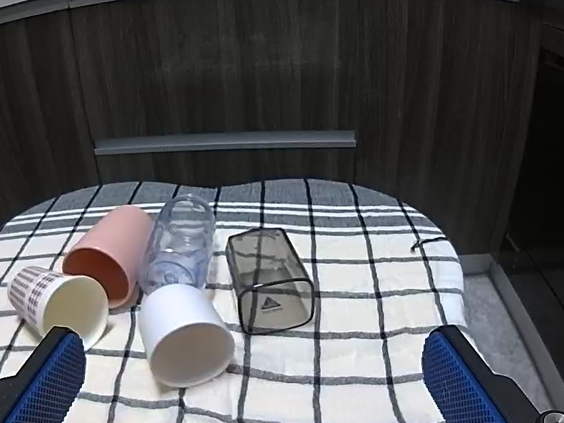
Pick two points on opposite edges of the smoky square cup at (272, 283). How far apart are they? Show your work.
Actual size ~ 10.0 cm
Endpoints: (260, 228), (283, 331)
Size in the image = sqrt((283 - 260)**2 + (331 - 228)**2) = 106 px
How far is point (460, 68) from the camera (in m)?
0.816
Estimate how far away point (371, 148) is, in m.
0.927
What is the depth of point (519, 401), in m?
0.073
